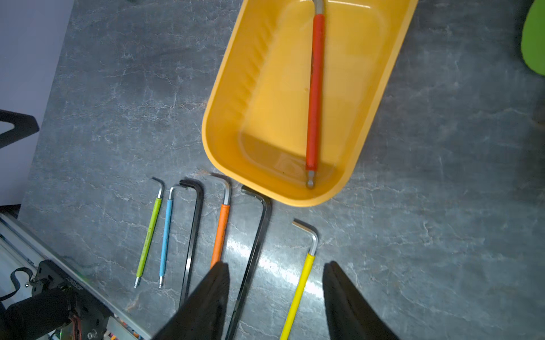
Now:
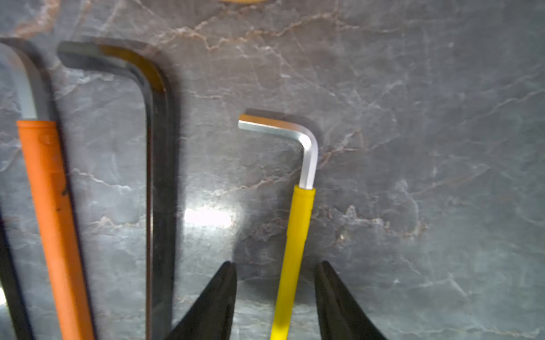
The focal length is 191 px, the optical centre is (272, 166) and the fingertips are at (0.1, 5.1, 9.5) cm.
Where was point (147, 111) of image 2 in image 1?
[263, 209]
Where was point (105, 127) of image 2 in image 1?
[244, 210]
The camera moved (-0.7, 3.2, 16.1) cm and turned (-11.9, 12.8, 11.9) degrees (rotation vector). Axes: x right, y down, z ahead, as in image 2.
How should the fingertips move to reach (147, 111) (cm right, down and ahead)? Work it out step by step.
Match in image 1: (263, 209)
Lens distortion: small
Corrected for the turn = (263, 209) rotated by (11.9, -12.8, -11.9) degrees = (225, 175)
Disparity in x = 225 - 147 = 78 px
Pixels from centre = 225 - 272 = -47 px
Depth = (focal length × move right - pixels from centre × move ahead) / disparity = (191 × (-0.7) - (-47) × 16.1) / 78 = (-133.7 - (-756.7)) / 78 = 623 / 78 = 8.0 cm
Right of the camera = (x - centre x) × depth / focal length = (147 - 272) × 8.0 / 191 = -5.2 cm
Down from the camera = (y - centre y) × depth / focal length = (111 - 166) × 8.0 / 191 = -2.3 cm
From the fingertips = (right, down, depth) - fingertips = (-5.2, -2.3, 8.0) - (0.1, 5.1, 9.5) = (-5.3, -7.4, -1.5) cm
Between the fingers? no
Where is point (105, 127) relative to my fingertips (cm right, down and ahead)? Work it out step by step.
Match in image 1: (244, 210)
Lens distortion: small
Corrected for the turn = (244, 210) rotated by (11.9, -12.8, -11.9) degrees = (206, 180)
Disparity in x = 206 - 105 = 101 px
Pixels from centre = 206 - 272 = -66 px
Depth = (focal length × move right - pixels from centre × move ahead) / disparity = (191 × (-0.7) - (-66) × 16.1) / 101 = (-133.7 - (-1062.6)) / 101 = 928.9 / 101 = 9.2 cm
Right of the camera = (x - centre x) × depth / focal length = (105 - 272) × 9.2 / 191 = -8.0 cm
Down from the camera = (y - centre y) × depth / focal length = (127 - 166) × 9.2 / 191 = -1.9 cm
From the fingertips = (right, down, depth) - fingertips = (-8.0, -1.9, 9.2) - (0.1, 5.1, 9.5) = (-8.1, -7.0, -0.3) cm
Between the fingers? no
